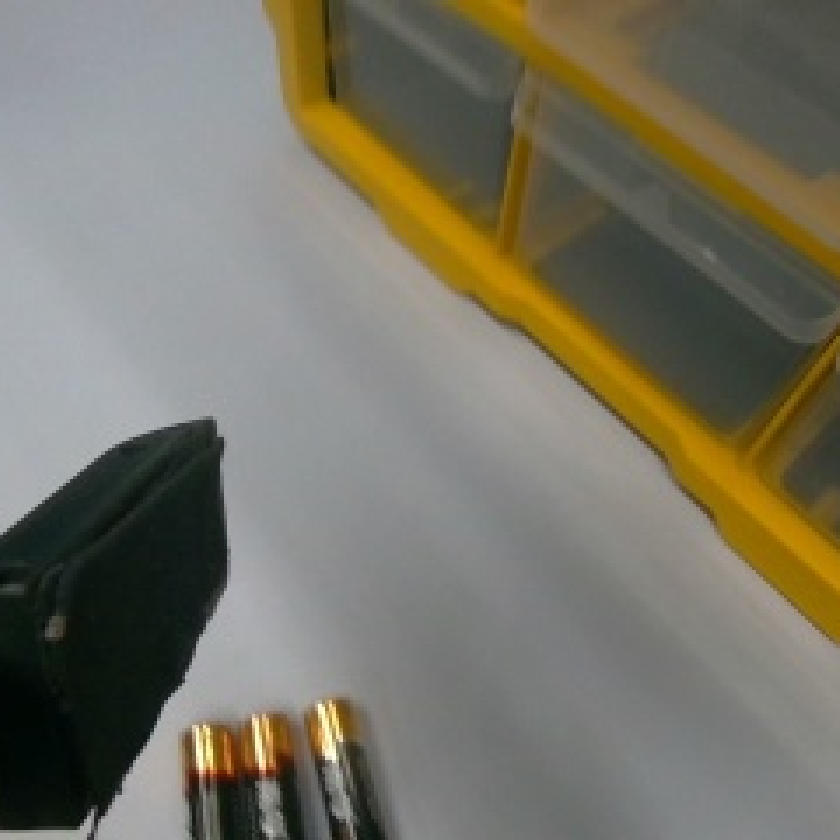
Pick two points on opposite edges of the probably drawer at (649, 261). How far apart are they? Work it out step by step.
True span ~ 11.1 cm
Edge pixels: (528, 170), (797, 372)
Span in pixels = sqrt((797 - 528)**2 + (372 - 170)**2) = 336 px
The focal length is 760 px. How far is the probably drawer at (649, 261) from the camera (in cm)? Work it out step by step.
Depth = focal length * true span / span in pixels = 760 * 11.1 / 336 = 25.1 cm
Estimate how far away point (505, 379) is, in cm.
30.0
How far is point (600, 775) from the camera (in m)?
0.223
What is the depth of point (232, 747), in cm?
20.8
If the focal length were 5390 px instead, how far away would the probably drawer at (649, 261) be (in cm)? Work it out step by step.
Depth = focal length * true span / span in pixels = 5390 * 11.1 / 336 = 178.1 cm
